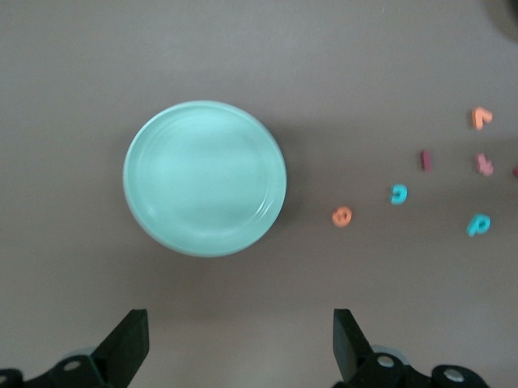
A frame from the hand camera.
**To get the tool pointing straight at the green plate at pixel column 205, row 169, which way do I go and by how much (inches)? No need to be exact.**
I'd say 2 in left and 3 in up.

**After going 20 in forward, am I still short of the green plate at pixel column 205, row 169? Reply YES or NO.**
NO

